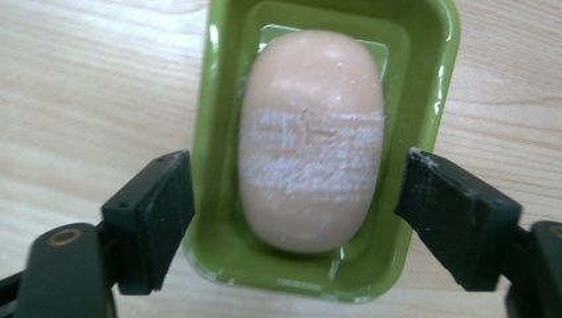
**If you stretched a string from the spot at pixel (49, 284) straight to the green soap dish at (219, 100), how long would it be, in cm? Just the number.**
7.7

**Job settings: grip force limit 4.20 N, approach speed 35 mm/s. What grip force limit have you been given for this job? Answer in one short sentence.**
The grip force limit is 4.20 N.

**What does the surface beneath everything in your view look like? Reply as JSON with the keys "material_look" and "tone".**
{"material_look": "wood grain", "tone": "light"}

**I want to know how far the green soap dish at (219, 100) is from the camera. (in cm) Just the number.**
11.1

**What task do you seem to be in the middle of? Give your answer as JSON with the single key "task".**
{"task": "positioning the open gripper around a green dish holding a pale, rounded bar, apparently to grasp it"}

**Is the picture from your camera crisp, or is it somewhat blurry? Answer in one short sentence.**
The picture is somewhat blurry, with soft detail.

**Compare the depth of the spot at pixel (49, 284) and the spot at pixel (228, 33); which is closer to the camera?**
spot at pixel (49, 284)

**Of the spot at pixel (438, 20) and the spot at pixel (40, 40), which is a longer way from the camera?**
spot at pixel (40, 40)

